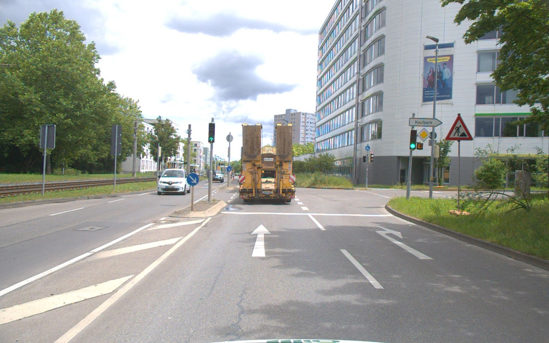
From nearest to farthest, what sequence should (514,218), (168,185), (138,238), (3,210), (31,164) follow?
(138,238)
(514,218)
(3,210)
(168,185)
(31,164)

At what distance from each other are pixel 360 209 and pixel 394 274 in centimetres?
1219

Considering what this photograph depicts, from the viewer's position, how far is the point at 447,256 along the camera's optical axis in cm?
867

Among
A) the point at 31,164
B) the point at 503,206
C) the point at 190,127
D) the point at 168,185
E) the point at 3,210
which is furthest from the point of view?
the point at 190,127

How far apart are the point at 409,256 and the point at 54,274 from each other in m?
5.95

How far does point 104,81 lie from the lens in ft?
176

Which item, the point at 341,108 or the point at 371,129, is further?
the point at 341,108

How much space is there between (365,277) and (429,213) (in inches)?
339

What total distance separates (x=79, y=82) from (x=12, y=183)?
64.1 ft

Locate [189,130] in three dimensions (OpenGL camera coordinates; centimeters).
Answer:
(-1397, 570, -7219)

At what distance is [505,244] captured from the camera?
926 centimetres

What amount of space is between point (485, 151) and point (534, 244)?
36.4 m

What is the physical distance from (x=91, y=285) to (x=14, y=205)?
43.6 feet

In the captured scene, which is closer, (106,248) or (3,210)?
(106,248)

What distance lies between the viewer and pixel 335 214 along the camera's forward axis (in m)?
16.5

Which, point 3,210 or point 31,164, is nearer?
point 3,210

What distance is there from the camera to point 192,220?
14070 millimetres

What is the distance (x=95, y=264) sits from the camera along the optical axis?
7490 mm

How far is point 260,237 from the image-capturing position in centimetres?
1051

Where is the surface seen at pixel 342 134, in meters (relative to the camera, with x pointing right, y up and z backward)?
(10.44, 5.34, -75.66)

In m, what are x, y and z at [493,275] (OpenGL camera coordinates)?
(3.30, -1.56, -7.10)

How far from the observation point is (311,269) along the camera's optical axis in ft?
23.7

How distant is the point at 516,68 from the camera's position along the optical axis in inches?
447
